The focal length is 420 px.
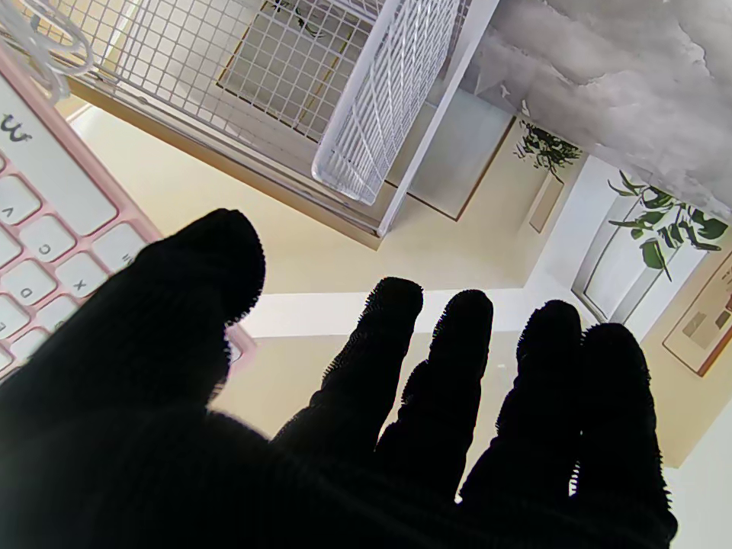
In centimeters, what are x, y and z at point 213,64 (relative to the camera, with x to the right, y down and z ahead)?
(-18.5, -25.7, 53.1)

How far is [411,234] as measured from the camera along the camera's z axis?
48.9cm

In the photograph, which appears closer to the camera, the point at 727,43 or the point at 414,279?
the point at 727,43

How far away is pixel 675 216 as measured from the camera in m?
0.479

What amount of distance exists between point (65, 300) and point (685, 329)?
1.973 ft

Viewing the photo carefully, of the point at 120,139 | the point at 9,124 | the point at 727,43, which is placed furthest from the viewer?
the point at 120,139

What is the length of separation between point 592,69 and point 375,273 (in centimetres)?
29.1

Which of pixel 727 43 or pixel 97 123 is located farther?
pixel 97 123

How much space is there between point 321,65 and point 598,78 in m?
0.321

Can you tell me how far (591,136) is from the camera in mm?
400

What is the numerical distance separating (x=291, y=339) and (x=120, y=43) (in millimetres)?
409

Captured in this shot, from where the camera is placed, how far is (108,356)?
0.062 m

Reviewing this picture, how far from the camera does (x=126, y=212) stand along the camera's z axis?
185mm

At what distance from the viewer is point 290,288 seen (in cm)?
50.7

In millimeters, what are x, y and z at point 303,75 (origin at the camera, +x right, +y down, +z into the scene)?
(-73, -239, 512)

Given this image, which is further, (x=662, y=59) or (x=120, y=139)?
(x=120, y=139)

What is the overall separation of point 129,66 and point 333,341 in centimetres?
42.0

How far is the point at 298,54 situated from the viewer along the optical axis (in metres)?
0.516

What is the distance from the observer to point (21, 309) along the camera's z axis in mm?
185

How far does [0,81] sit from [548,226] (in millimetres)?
476

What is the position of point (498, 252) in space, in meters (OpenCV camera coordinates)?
(0.156, -0.026, 0.479)

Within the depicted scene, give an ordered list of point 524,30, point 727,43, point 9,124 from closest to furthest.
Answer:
point 9,124
point 727,43
point 524,30

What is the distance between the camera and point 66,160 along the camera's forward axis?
177mm
